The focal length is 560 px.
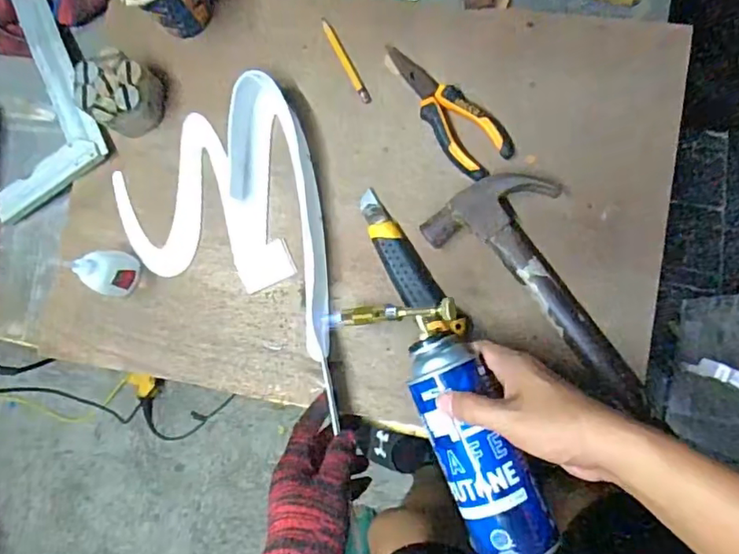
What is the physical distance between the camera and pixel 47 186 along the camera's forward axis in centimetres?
60.4

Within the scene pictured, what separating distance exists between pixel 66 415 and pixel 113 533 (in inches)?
12.16

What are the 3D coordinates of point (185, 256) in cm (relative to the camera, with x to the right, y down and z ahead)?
(-19.2, -2.2, 58.9)

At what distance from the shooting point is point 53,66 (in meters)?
0.613

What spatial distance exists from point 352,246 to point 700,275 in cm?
45.7

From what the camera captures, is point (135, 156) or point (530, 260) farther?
point (135, 156)

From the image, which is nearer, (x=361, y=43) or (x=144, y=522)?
(x=361, y=43)

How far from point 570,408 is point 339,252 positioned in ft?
0.889

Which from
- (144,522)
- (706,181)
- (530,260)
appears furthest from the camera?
(144,522)

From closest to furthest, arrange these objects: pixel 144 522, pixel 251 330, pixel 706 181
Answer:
pixel 251 330, pixel 706 181, pixel 144 522

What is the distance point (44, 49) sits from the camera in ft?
2.035

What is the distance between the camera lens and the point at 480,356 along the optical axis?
0.474 meters

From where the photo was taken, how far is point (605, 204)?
1.738 ft

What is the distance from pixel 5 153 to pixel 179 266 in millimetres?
251

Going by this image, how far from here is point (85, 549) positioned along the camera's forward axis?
137.1 centimetres

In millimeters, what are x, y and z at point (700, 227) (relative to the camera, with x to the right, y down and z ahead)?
(418, -63, 710)

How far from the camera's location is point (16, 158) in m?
0.634

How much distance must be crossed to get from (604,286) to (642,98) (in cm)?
17.7

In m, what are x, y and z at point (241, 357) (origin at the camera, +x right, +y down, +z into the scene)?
(-0.130, 0.082, 0.570)

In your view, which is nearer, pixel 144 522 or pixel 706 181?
pixel 706 181

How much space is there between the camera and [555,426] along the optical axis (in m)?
0.395

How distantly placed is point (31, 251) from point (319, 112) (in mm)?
350

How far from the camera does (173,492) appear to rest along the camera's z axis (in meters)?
1.355
